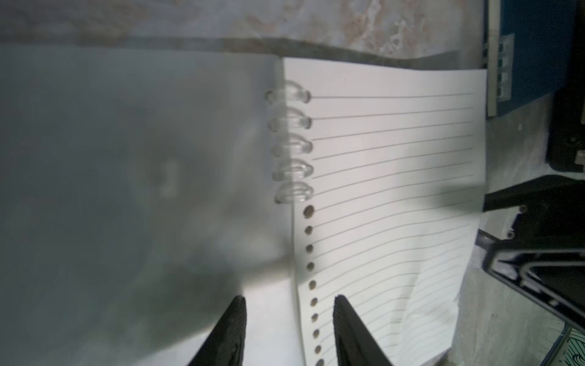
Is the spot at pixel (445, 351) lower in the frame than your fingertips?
Yes.
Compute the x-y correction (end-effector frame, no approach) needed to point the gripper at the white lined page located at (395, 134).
Jog 6.3 cm to the right and 5.9 cm up.
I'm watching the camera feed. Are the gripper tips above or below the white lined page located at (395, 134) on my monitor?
In the shot, the gripper tips are below the white lined page located at (395, 134).
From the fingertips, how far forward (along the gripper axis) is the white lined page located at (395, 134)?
5.9 cm ahead.
